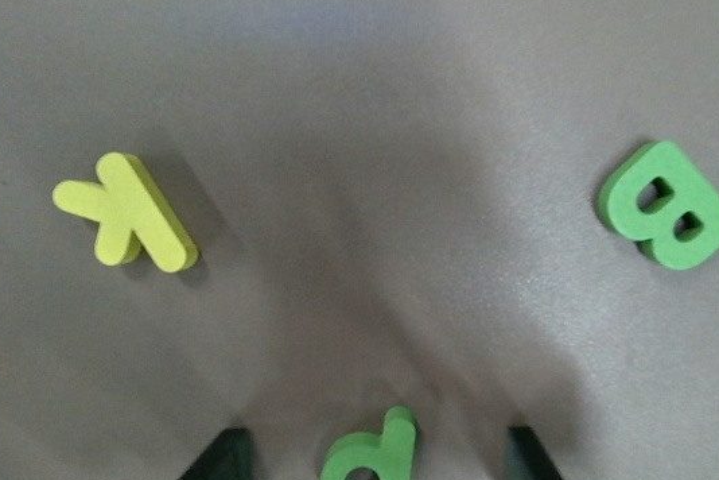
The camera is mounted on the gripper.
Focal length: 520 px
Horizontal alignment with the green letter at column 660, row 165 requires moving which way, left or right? right
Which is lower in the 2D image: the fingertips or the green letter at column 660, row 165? the fingertips
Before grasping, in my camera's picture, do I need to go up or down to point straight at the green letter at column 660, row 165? up
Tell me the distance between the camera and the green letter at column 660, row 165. 5.1 inches
